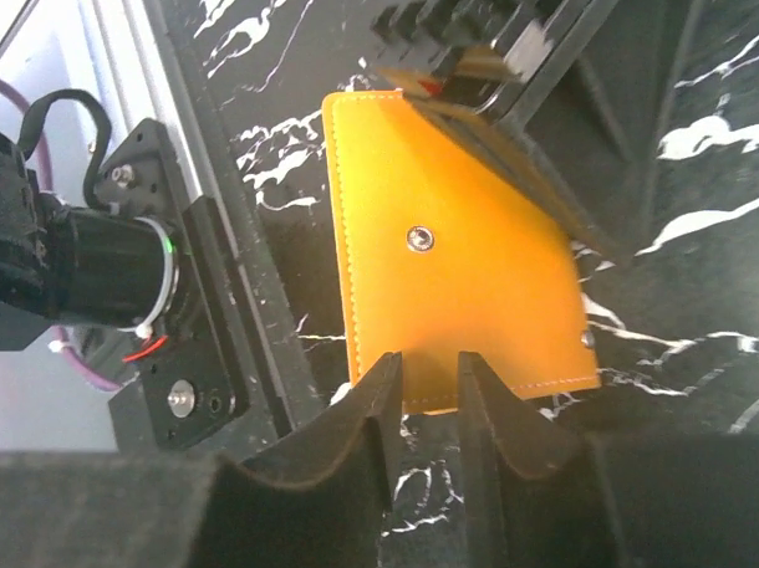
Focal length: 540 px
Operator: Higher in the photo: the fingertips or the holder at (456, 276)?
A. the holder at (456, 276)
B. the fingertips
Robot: A
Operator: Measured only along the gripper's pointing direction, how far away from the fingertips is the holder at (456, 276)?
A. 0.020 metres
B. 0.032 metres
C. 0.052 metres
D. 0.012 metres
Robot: B
